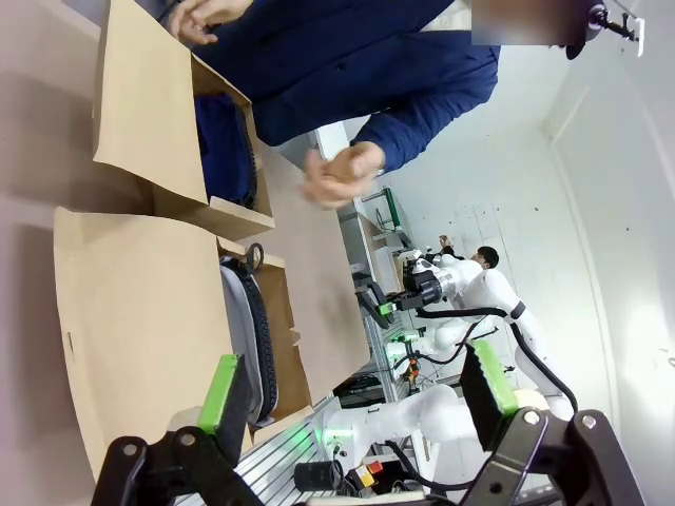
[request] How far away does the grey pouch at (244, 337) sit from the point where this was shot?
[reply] 0.446 m
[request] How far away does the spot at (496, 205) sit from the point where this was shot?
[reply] 3.554 m
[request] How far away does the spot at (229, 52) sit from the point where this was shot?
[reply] 0.629 m
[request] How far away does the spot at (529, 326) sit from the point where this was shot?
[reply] 0.904 m
